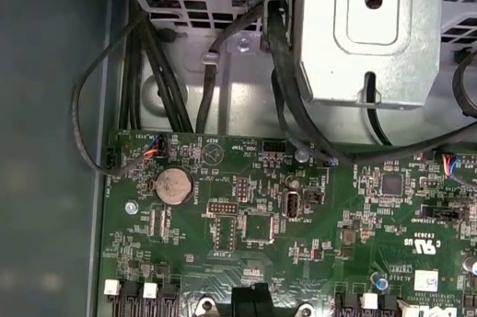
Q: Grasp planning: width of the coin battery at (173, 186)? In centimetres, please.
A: 2.2cm
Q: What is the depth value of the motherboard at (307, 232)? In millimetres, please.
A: 206mm
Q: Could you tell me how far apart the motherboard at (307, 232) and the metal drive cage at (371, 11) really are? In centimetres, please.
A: 12.4cm
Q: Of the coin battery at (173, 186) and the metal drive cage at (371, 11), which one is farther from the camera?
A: the coin battery
